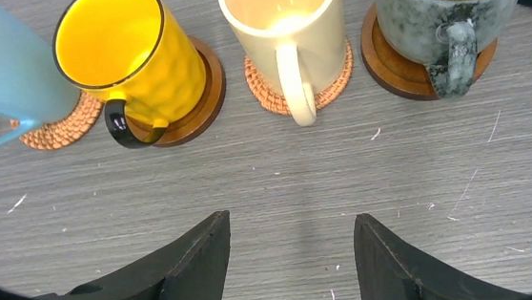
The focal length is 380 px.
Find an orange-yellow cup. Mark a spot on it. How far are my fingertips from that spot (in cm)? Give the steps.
Where the fingertips would meet: at (290, 221), depth ≈ 14.9 cm
Orange-yellow cup: at (122, 48), depth ≈ 31.4 cm
Forward = object depth - fingertip depth = 31.4 - 14.9 = 16.5 cm
Right of the fingertips ≈ -14.5 cm
Down from the fingertips ≈ -12.6 cm
Distance = √(forward² + right² + down²) = √(16.5² + (-14.5)² + (-12.6)²) = 25.3 cm
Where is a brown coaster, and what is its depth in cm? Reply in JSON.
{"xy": [403, 76], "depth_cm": 30.5}
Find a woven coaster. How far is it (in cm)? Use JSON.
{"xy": [54, 136], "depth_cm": 35.8}
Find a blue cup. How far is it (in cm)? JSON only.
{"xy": [35, 96], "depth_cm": 31.0}
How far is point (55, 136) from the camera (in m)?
0.357
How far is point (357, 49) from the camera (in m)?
0.330
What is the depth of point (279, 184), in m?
0.315
